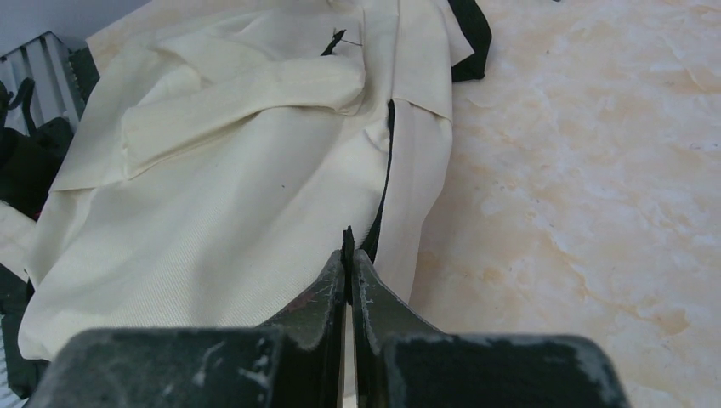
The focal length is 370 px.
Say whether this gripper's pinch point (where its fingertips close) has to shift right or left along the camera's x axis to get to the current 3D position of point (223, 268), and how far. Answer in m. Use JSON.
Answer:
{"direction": "left", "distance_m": 0.068}

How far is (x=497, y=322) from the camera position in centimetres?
25.3

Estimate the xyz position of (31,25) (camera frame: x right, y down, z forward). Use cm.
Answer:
(-47.6, -26.1, 52.5)

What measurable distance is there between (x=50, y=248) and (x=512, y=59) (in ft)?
1.517

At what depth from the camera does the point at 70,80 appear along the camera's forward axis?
491 mm

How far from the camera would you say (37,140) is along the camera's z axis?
415 millimetres

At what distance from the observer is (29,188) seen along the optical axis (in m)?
0.345

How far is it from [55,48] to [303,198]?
555 mm

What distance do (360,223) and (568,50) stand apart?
0.950 ft

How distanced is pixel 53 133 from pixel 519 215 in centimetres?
50.6

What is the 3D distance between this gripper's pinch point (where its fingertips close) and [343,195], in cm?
7.0

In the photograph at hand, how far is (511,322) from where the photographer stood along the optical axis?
0.823 ft

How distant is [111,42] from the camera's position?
50.3 centimetres

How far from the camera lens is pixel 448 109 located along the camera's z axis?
25.5 centimetres

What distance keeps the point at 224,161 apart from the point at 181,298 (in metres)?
0.085

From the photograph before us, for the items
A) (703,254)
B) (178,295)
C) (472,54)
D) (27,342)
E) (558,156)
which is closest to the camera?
(178,295)

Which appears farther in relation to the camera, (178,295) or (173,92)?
(173,92)

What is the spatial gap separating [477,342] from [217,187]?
7.89 inches

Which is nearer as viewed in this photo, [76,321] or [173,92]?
[76,321]

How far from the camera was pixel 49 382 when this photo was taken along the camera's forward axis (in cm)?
3.1

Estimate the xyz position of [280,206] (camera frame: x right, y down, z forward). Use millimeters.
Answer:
(-46, 0, 212)

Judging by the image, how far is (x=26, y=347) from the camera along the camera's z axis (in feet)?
0.687

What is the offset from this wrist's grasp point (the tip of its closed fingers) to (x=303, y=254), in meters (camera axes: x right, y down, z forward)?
(-0.027, 0.005, 0.046)

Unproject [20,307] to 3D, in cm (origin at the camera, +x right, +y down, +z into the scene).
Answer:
(-30.2, 9.0, 32.3)

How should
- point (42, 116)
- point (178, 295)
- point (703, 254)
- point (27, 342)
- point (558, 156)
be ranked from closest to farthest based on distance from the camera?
point (178, 295) → point (27, 342) → point (703, 254) → point (558, 156) → point (42, 116)

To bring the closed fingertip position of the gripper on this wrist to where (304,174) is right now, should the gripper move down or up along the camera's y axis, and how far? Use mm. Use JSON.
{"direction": "up", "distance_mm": 40}
